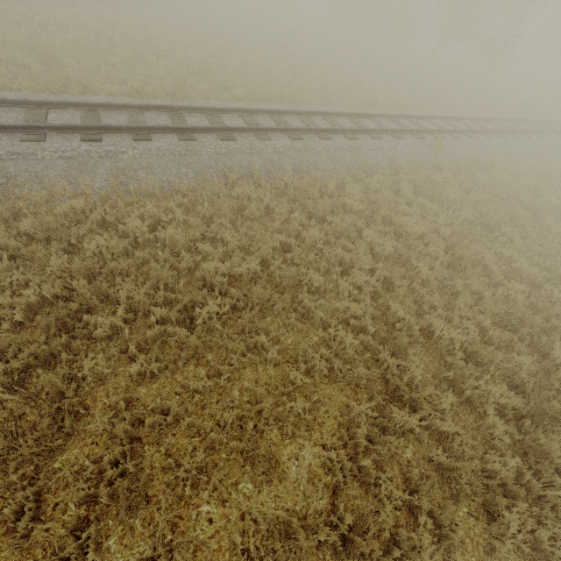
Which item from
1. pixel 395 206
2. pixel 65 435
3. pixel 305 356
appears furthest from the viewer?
pixel 395 206

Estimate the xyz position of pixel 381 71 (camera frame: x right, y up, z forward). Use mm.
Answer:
(7873, 16257, 21812)

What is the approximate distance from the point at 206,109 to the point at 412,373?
10.1m

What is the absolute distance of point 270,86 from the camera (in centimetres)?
1366

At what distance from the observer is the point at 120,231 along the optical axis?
6.14 metres

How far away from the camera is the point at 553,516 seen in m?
3.98

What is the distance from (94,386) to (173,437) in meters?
1.38

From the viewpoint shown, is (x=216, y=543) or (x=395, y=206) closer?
(x=216, y=543)

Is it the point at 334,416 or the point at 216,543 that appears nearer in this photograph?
the point at 216,543

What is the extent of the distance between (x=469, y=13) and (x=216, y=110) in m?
25.7

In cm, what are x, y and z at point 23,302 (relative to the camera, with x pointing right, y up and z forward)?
(-417, -36, 455)

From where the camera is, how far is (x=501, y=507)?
3885 millimetres

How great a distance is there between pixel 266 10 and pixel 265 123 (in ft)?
112

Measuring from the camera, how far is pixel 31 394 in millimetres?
3570

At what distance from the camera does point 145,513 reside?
342 cm

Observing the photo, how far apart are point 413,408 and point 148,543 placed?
13.6ft

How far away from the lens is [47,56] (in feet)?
35.6

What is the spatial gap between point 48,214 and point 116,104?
4638 mm

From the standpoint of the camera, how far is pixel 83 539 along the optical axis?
3.09 m

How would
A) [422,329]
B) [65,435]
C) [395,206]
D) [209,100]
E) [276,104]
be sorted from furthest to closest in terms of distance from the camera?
1. [276,104]
2. [209,100]
3. [395,206]
4. [422,329]
5. [65,435]

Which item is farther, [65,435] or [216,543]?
[65,435]

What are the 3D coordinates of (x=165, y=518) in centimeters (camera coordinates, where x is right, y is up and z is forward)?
(-137, -283, 333)

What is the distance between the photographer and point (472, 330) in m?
5.71
